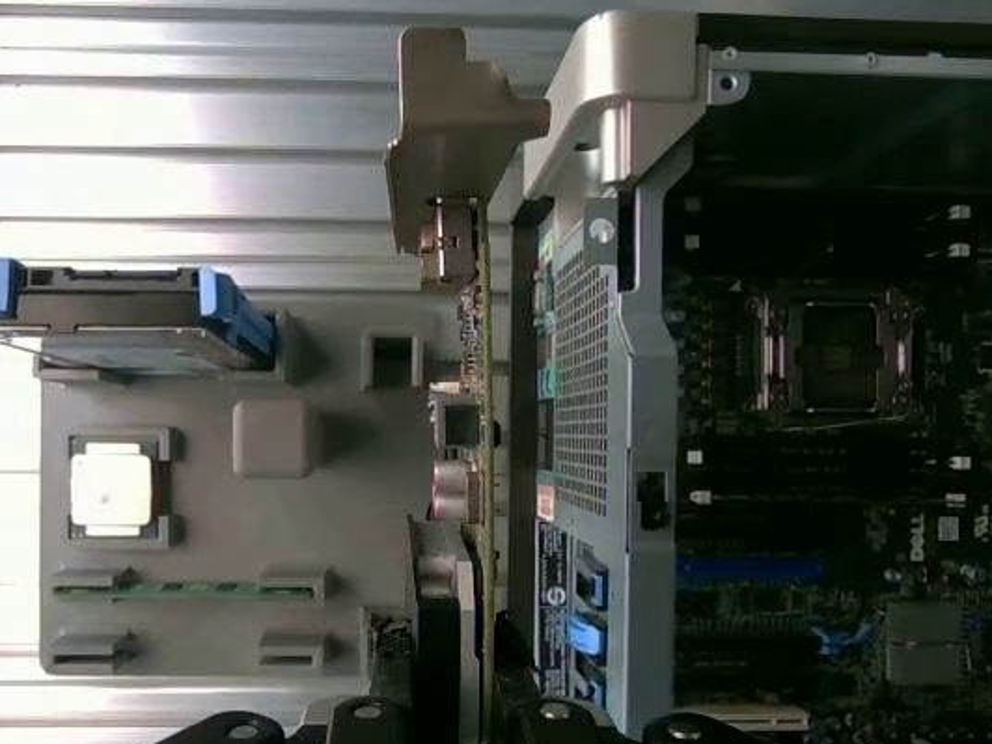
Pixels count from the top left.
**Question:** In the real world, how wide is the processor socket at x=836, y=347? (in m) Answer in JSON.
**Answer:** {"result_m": 0.085}

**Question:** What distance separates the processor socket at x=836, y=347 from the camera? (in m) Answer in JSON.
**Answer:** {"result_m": 0.401}

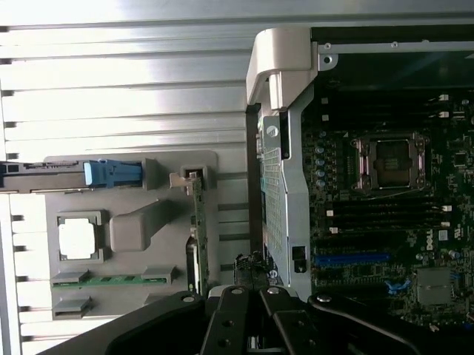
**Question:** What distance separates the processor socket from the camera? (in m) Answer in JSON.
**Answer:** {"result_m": 0.362}

